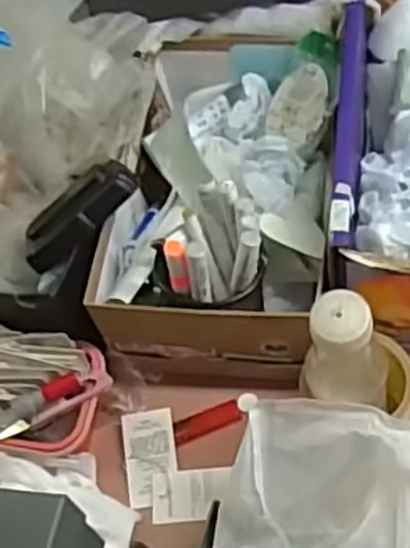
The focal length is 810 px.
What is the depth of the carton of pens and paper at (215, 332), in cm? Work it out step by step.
Opposite edges: (193, 38), (275, 389)
True span ≈ 31.6 cm
Span in pixels = √((275 - 193)² + (389 - 38)²) = 360 px
Distance = focal length × true span / span in pixels = 810 × 31.6 / 360 = 71.1 cm
